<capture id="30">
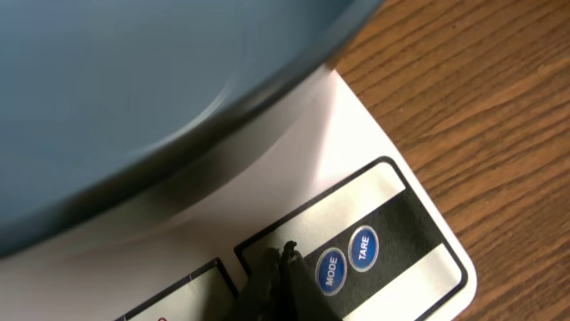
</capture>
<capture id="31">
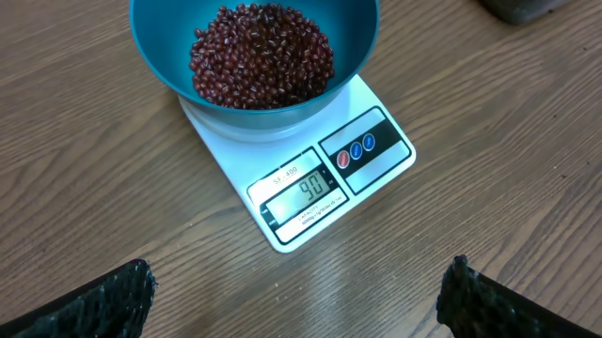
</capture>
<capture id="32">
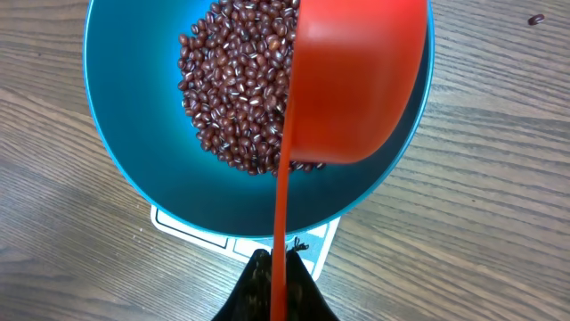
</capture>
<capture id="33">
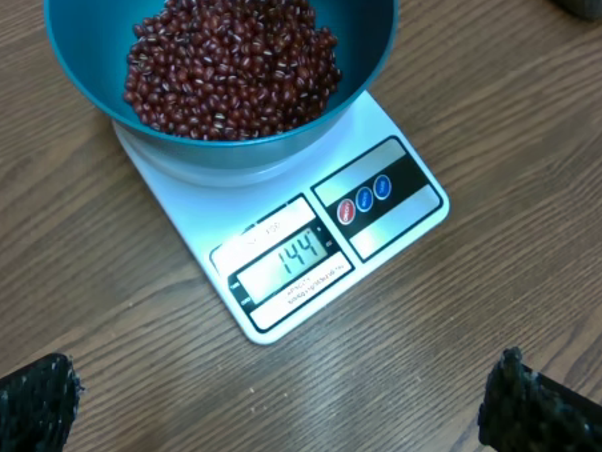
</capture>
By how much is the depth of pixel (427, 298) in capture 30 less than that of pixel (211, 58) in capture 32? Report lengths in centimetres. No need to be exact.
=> 8cm
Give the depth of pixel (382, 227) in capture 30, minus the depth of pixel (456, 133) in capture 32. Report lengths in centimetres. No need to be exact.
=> -11cm
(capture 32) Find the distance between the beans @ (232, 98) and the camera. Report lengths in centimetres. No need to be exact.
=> approx. 18cm
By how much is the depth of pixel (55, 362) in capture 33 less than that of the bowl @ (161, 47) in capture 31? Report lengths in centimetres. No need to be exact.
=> 13cm
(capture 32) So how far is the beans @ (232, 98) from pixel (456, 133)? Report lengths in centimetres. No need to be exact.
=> approx. 16cm
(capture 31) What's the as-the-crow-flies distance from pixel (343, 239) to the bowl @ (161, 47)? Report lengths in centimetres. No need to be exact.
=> approx. 21cm
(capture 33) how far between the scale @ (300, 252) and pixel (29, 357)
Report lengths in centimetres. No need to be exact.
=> approx. 17cm
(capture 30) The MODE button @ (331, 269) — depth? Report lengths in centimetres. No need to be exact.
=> approx. 10cm
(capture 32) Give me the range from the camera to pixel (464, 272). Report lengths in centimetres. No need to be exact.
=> approx. 22cm
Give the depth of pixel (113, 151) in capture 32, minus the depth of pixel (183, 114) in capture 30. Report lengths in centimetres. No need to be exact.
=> 5cm
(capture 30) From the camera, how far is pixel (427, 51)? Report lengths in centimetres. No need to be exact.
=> approx. 16cm
